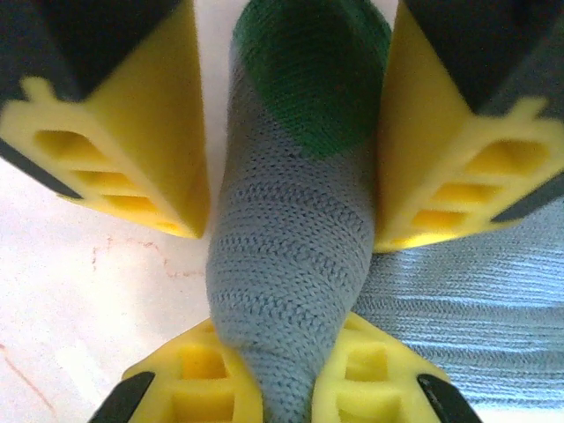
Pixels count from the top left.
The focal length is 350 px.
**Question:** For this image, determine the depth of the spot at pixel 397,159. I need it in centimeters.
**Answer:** 6.9 centimeters

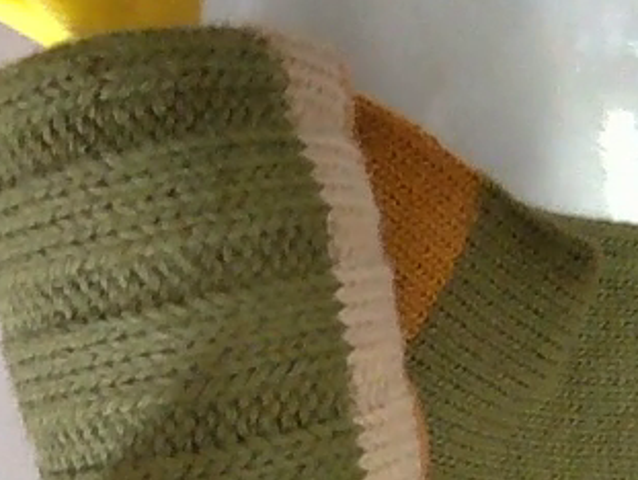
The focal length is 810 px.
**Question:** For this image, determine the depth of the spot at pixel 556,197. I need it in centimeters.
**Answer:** 12.4 centimeters

